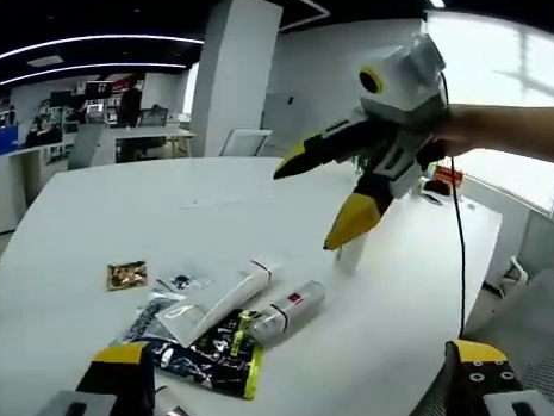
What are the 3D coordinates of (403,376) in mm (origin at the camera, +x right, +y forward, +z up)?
(138, 208, -186)

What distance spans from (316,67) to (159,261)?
3.559m

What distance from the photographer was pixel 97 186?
25.38 inches

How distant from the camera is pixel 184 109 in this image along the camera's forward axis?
20.313ft

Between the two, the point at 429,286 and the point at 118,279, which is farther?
the point at 429,286

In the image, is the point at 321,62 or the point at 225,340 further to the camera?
the point at 321,62

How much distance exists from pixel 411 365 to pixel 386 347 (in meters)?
0.041

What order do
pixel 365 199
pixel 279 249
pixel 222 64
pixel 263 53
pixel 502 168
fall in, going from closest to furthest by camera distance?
pixel 365 199 < pixel 279 249 < pixel 502 168 < pixel 222 64 < pixel 263 53

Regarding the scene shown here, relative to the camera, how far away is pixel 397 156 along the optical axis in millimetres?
185

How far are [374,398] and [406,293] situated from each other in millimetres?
220

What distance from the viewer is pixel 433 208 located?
96.4 cm

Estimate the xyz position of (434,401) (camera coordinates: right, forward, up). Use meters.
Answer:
(0.163, 0.167, -0.202)

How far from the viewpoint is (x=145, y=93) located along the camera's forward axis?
18.199 feet

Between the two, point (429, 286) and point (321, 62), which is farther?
point (321, 62)

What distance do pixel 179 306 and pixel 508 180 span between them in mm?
2604

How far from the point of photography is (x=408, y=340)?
0.262 metres

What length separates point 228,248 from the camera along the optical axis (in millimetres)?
432

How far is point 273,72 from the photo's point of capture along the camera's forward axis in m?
3.825

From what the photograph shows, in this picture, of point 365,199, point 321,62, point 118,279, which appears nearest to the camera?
point 365,199

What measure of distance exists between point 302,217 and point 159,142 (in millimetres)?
3038

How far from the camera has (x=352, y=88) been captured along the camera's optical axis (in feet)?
9.116

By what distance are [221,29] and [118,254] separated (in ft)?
10.144

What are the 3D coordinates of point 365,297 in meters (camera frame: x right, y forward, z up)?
(0.132, 0.346, -0.134)
